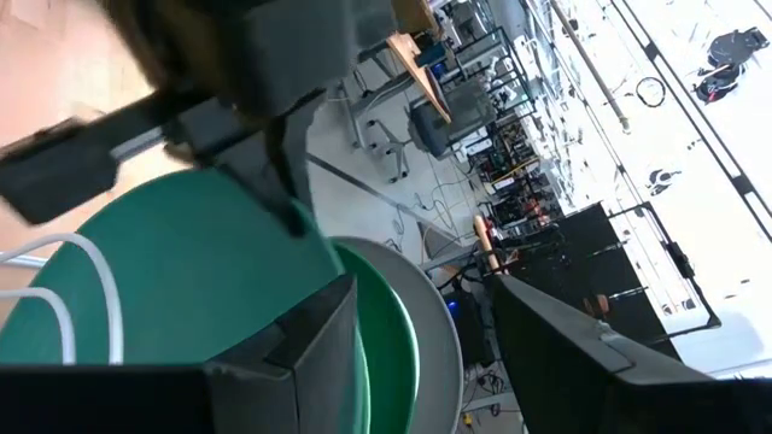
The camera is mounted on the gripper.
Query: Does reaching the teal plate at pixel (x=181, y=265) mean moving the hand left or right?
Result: Should be left.
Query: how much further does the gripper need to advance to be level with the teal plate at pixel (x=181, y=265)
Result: Around 11.1 cm to go.
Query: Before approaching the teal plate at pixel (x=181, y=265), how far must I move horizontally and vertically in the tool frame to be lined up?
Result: Shift 13.4 cm left and 5.2 cm down.
